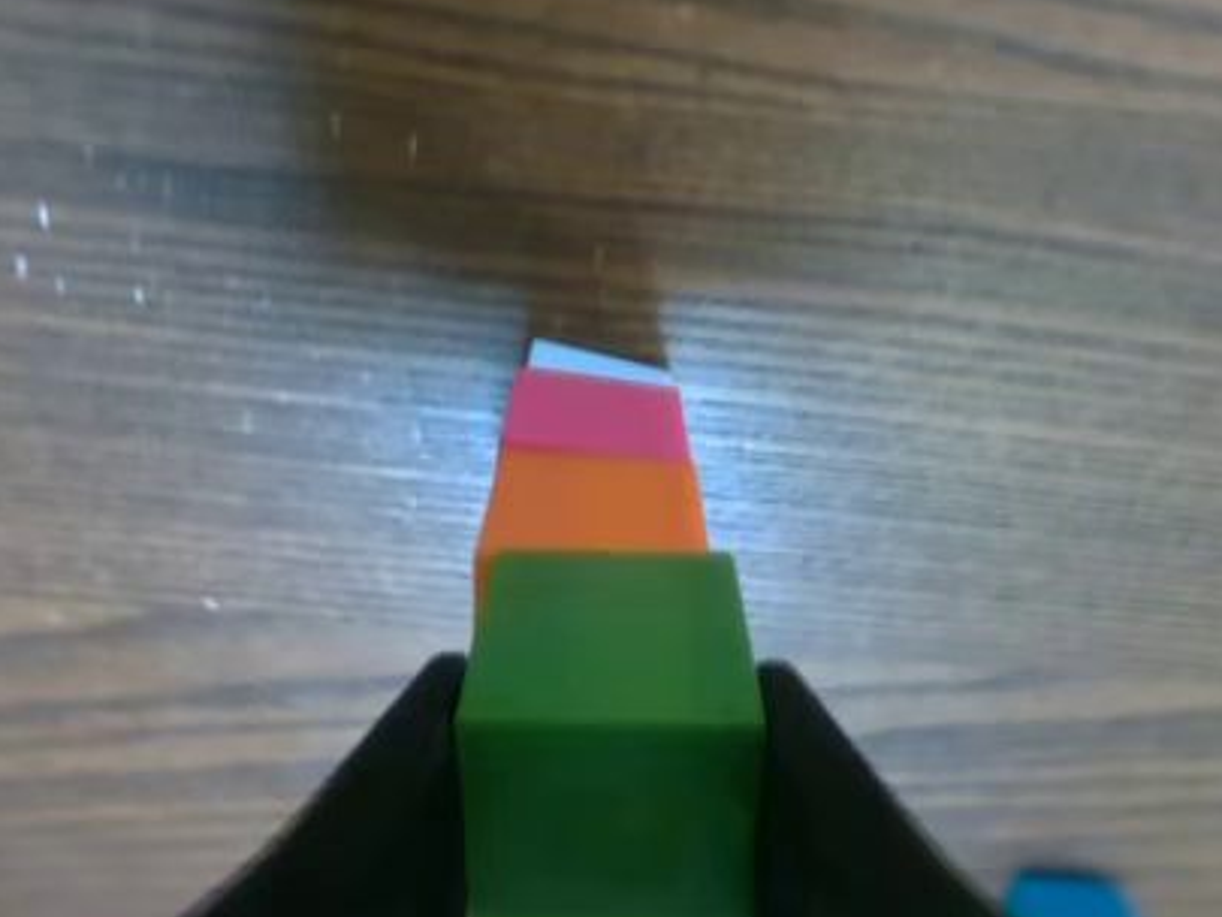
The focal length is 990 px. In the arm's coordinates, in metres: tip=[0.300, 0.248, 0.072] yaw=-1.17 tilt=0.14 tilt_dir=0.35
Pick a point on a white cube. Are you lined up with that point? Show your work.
White cube: at (586, 357)
Going straight down, the gripper lands at: (607, 711)
Offset right in the picture: about -0.006 m
Offset up in the picture: about 0.010 m
Picture right, in the arm's axes = (cos(yaw), sin(yaw)) = (cos(-1.17), sin(-1.17)) = (0.390, -0.921)
Picture up, in the arm's axes = (-sin(yaw), cos(yaw)) = (0.921, 0.390)
Move = offset right * picture right + offset up * picture up = -0.006 * (0.390, -0.921) + 0.010 * (0.921, 0.390) = (0.007, 0.009) m
Target = tip + move = (0.300, 0.248) + (0.007, 0.009) = (0.307, 0.257) m
Length of the move = sqrt(0.007^2 + 0.009^2) = 0.011 m
Lined up (within 0.02 m)? 0.011 < 0.02, so yes
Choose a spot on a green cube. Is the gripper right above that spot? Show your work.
Green cube: at (604, 653)
Going straight down, the gripper lands at: (607, 711)
Offset right in the picture: about -0.001 m
Offset up in the picture: about 0.011 m
Picture right, in the arm's axes = (cos(yaw), sin(yaw)) = (cos(-1.17), sin(-1.17)) = (0.390, -0.921)
Picture up, in the arm's axes = (-sin(yaw), cos(yaw)) = (0.921, 0.390)
Move = offset right * picture right + offset up * picture up = -0.001 * (0.390, -0.921) + 0.011 * (0.921, 0.390) = (0.010, 0.005) m
Target = tip + move = (0.300, 0.248) + (0.010, 0.005) = (0.310, 0.253) m
Length of the move = sqrt(0.010^2 + 0.005^2) = 0.011 m
Lined up (within 0.02 m)? 0.011 < 0.02, so yes
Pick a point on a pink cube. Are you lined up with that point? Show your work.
Pink cube: at (595, 414)
Going straight down, the gripper lands at: (607, 711)
Offset right in the picture: about -0.003 m
Offset up in the picture: about 0.009 m
Picture right, in the arm's axes = (cos(yaw), sin(yaw)) = (cos(-1.17), sin(-1.17)) = (0.390, -0.921)
Picture up, in the arm's axes = (-sin(yaw), cos(yaw)) = (0.921, 0.390)
Move = offset right * picture right + offset up * picture up = -0.003 * (0.390, -0.921) + 0.009 * (0.921, 0.390) = (0.007, 0.006) m
Target = tip + move = (0.300, 0.248) + (0.007, 0.006) = (0.307, 0.254) m
Length of the move = sqrt(0.007^2 + 0.006^2) = 0.009 m
Lined up (within 0.02 m)? 0.009 < 0.02, so yes
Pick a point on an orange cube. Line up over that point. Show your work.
Orange cube: at (595, 502)
Going straight down, the gripper lands at: (607, 711)
Offset right in the picture: about -0.002 m
Offset up in the picture: about 0.007 m
Picture right, in the arm's axes = (cos(yaw), sin(yaw)) = (cos(-1.17), sin(-1.17)) = (0.390, -0.921)
Picture up, in the arm's axes = (-sin(yaw), cos(yaw)) = (0.921, 0.390)
Move = offset right * picture right + offset up * picture up = -0.002 * (0.390, -0.921) + 0.007 * (0.921, 0.390) = (0.006, 0.005) m
Target = tip + move = (0.300, 0.248) + (0.006, 0.005) = (0.306, 0.253) m
Length of the move = sqrt(0.006^2 + 0.005^2) = 0.008 m
Lined up before moving (within 0.02 m)? 0.008 < 0.02, so yes
